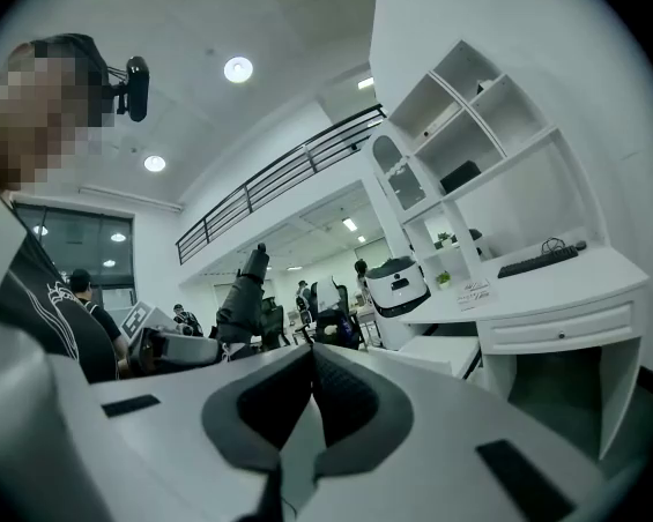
distance between the spot at pixel (415,269) and the umbrella at (240,296): 1.62m
measured depth of the umbrella at (240,296): 0.23m
the spot at pixel (350,327) z-depth: 1.86m
